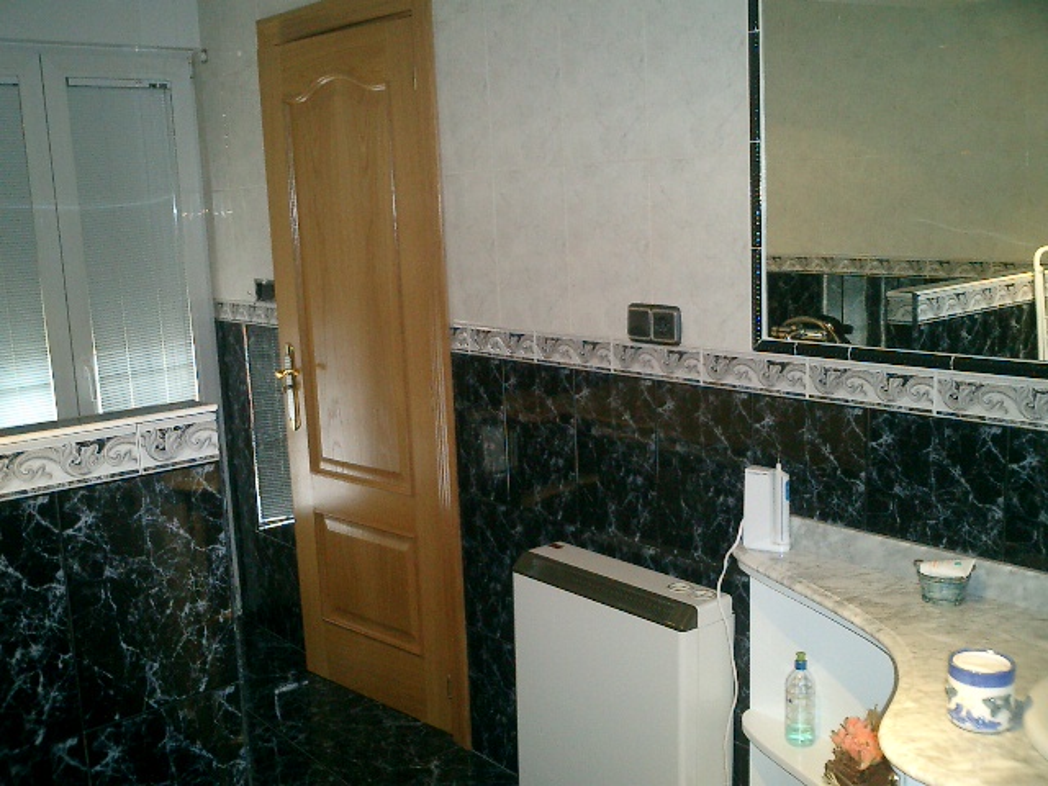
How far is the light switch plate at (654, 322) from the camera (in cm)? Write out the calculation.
Edges: (626, 324), (681, 324)
True size ≈ 11.6 cm
Size in the image = 681 - 626 = 55 px
Focal length ≈ 1090 px
Depth = focal length · true size / size in the image = 1090 · 11.6 / 55 = 229.9 cm
